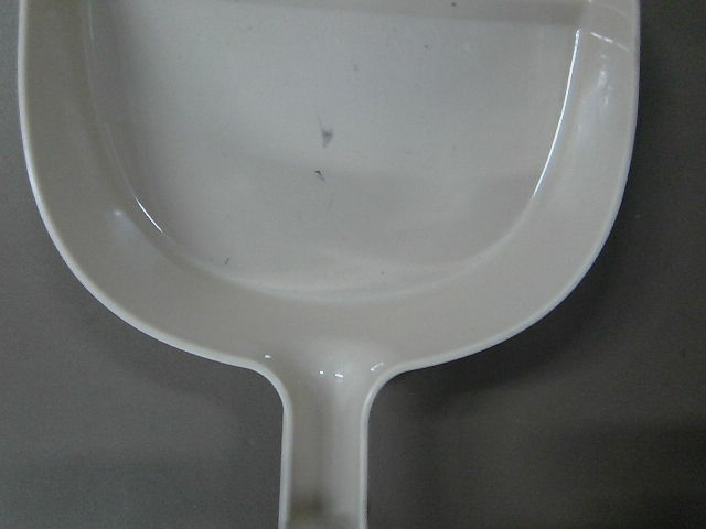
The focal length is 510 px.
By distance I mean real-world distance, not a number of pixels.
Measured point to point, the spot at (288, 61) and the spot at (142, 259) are 10 centimetres apart.
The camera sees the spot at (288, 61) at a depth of 22 centimetres.
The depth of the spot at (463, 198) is 23 centimetres.
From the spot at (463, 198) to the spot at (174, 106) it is 13 centimetres.
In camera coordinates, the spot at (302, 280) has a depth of 23 centimetres.
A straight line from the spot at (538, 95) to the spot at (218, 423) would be 21 centimetres long.
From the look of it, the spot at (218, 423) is 24 centimetres from the camera.
